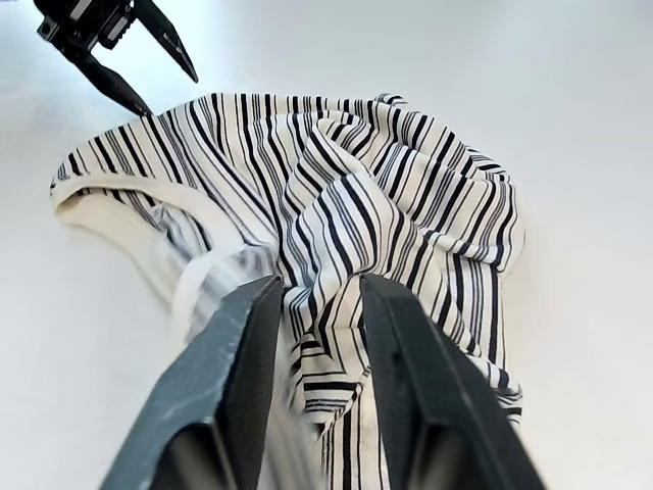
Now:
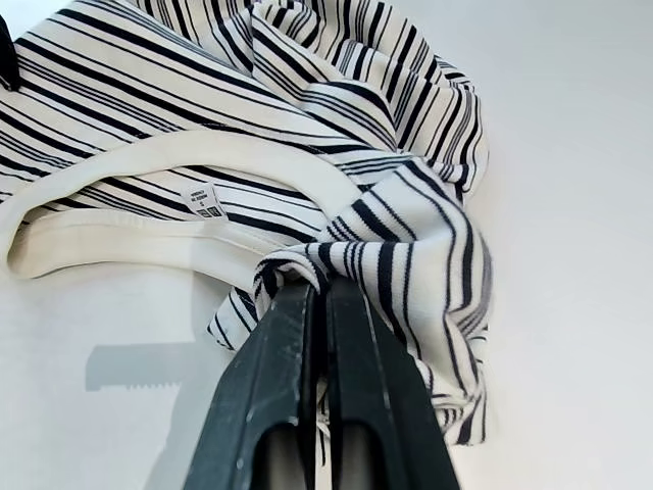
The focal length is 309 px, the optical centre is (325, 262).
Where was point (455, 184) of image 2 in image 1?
[490, 265]
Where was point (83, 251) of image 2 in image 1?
[174, 314]
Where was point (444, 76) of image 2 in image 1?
[479, 169]
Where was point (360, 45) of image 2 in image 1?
[405, 147]
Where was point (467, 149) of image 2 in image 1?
[503, 232]
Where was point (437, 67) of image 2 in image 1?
[472, 165]
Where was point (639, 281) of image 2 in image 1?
out of view
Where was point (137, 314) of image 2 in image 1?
hidden
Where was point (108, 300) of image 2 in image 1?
hidden
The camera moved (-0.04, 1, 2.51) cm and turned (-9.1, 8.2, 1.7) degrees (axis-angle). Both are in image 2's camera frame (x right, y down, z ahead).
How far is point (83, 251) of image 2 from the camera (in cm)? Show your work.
Same point in image 1: (174, 314)
Lens distortion: small
Without the rotation = (174, 314) rotated by (9.1, -8.2, -1.7) degrees = (119, 272)
Shift in x = 119 - 83 = 36 px
Pixels from centre = 119 - 325 = -206 px
Depth = (focal length × move right - pixels from centre × move ahead) / shift = (309 × (-0.04) - (-206) × 2.51) / 36 = (-12.36 - (-517.06)) / 36 = 504.7 / 36 = 14.0 cm
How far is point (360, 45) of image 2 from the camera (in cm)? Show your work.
Same point in image 1: (405, 147)
Lens distortion: small
Without the rotation = (405, 147) rotated by (9.1, -8.2, -1.7) degrees = (359, 89)
Shift in y = 89 - 45 = 44 px
Pixels from centre = 89 - 262 = -173 px
Depth = (focal length × move down - pixels from centre × move ahead) / shift = (309 × 1 - (-173) × 2.51) / 44 = (309 - (-434.23)) / 44 = 743.23 / 44 = 16.9 cm
